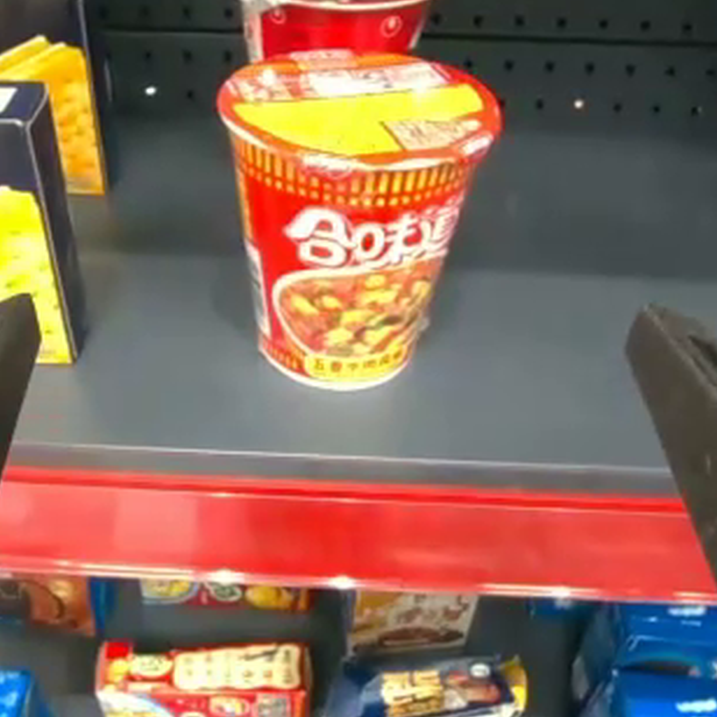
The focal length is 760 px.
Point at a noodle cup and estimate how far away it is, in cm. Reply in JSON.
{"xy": [361, 129], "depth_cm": 22.9}
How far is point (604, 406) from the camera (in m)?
0.28
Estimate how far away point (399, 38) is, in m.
0.32
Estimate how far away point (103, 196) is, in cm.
38.8
